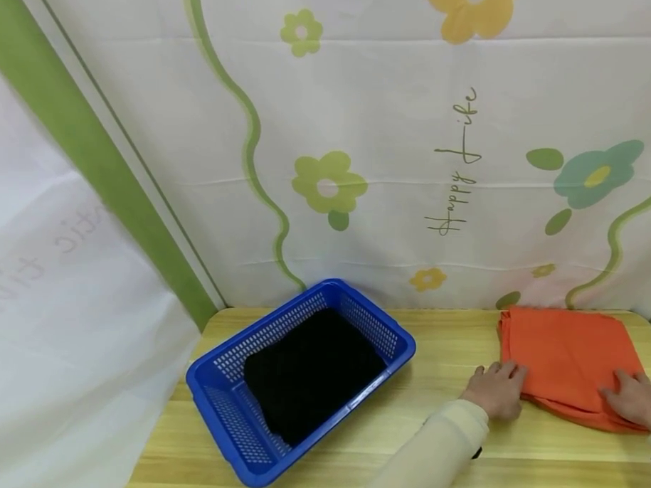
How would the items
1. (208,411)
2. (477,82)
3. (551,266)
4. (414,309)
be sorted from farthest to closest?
(414,309)
(551,266)
(208,411)
(477,82)

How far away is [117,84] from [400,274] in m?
0.564

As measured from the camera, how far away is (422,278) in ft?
2.266

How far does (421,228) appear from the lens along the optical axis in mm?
581

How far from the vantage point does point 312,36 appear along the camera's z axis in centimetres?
38.7

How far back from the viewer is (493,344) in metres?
0.647

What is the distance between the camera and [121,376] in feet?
1.852

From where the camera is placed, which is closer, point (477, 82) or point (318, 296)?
point (477, 82)

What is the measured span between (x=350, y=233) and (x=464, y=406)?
35.3cm

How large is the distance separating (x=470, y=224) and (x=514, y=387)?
30.5 centimetres

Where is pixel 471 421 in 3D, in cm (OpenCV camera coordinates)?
(19.0, 25.6, 40.7)

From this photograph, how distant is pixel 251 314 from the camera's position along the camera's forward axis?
88.7 cm

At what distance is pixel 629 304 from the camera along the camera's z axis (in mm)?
661

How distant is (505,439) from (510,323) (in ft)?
0.776

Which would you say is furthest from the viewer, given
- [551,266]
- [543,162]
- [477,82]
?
[551,266]

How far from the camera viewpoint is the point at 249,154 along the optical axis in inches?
21.11

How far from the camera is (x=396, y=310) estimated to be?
0.791 metres

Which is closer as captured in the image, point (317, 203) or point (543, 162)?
point (543, 162)

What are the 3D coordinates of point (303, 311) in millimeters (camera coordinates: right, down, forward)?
(-44, 161, 727)

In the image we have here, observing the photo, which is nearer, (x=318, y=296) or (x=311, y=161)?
(x=311, y=161)

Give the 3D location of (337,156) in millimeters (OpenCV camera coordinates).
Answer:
(19, -144, 493)

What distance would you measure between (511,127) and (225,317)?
76.7 centimetres

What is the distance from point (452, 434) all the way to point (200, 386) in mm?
427
